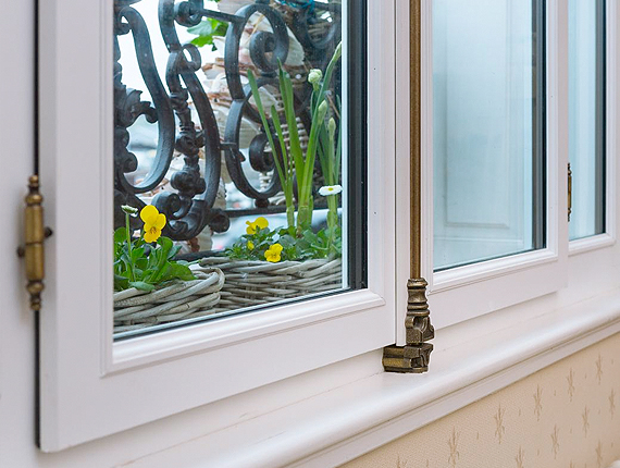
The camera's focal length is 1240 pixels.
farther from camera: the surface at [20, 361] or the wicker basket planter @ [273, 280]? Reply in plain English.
In this photo, of the surface at [20, 361] and the wicker basket planter @ [273, 280], the more distant one is the wicker basket planter @ [273, 280].

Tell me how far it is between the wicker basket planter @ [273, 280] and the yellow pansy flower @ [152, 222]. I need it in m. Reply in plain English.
The Euclidean distance from the wicker basket planter @ [273, 280] to the yellow pansy flower @ [152, 222] measures 0.27 metres.

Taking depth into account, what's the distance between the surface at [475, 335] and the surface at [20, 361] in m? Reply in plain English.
The Euclidean distance from the surface at [475, 335] to the surface at [20, 361] measures 1.14 metres.

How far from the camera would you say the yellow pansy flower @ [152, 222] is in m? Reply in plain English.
The estimated depth of the yellow pansy flower @ [152, 222] from the camera is 1.73 metres.

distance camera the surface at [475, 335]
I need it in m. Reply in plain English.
The surface at [475, 335] has a depth from the camera of 2.43 metres.

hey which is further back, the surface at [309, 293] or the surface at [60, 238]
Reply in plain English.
Comparing the surface at [309, 293] with the surface at [60, 238], the object at greater depth is the surface at [309, 293].

